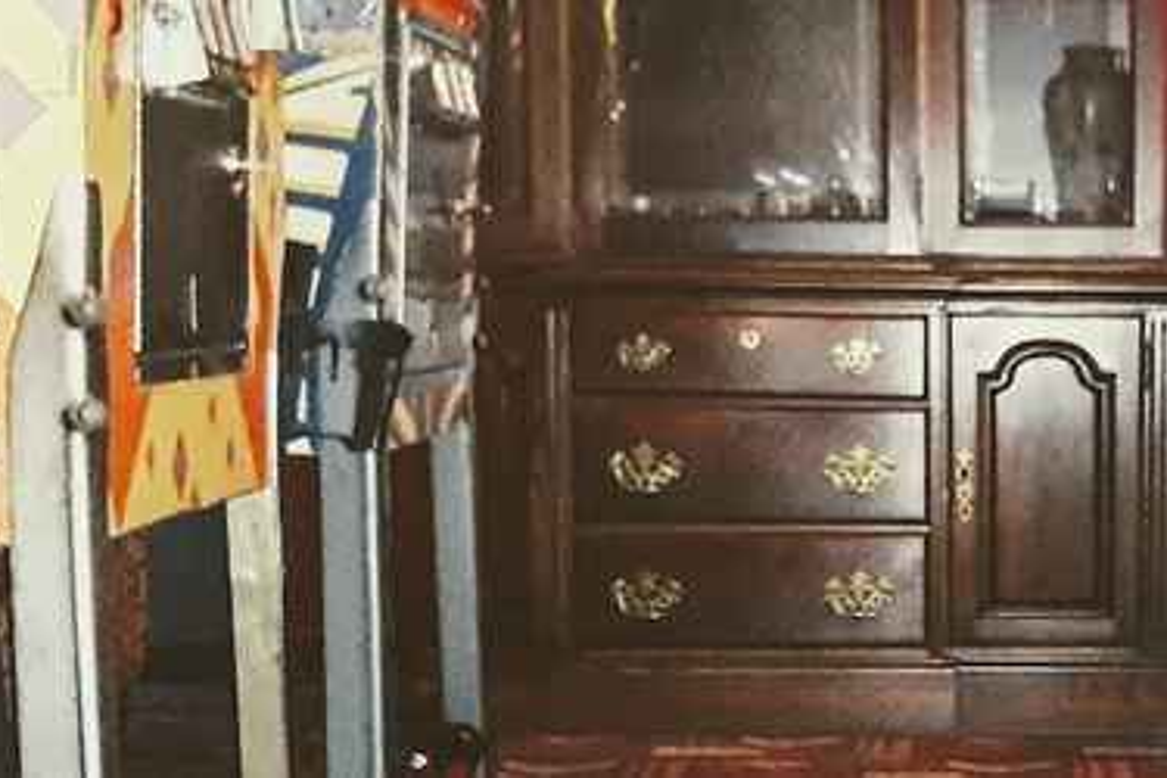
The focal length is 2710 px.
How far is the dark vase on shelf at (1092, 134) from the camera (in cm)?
402.0
